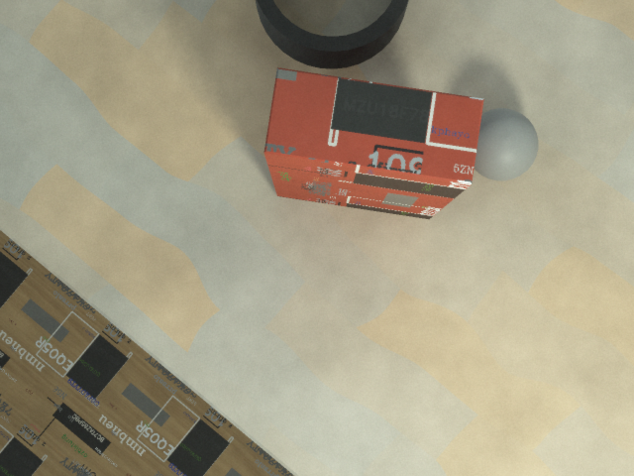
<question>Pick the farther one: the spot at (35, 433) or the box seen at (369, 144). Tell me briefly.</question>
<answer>Looks like the spot at (35, 433).</answer>
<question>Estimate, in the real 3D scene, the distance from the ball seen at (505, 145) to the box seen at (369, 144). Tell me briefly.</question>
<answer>I'd say 173mm.</answer>
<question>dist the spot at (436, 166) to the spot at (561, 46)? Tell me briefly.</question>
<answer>Looks like 237mm.</answer>
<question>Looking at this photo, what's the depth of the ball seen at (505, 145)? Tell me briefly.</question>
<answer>About 668mm.</answer>
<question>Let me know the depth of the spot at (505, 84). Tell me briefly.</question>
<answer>713mm.</answer>
